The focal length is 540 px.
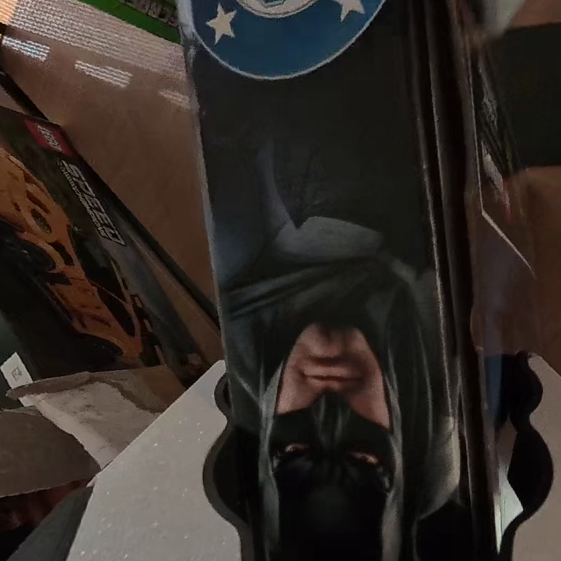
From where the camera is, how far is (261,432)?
98 mm

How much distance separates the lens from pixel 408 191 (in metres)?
0.088

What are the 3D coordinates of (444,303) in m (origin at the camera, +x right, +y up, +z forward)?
(0.026, -0.004, 0.084)

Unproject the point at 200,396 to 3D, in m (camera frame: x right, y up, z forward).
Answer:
(-0.016, -0.026, 0.115)

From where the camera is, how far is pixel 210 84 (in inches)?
4.23

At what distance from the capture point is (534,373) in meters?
0.110

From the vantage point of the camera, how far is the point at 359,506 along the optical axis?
8.7 cm

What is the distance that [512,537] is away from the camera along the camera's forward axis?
0.068m

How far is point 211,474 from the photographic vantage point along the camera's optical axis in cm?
9.1

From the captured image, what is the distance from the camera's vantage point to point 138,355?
404mm

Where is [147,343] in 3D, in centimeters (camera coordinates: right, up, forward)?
(-9.3, -5.2, 41.8)

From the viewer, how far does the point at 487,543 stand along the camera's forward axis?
8.0 centimetres
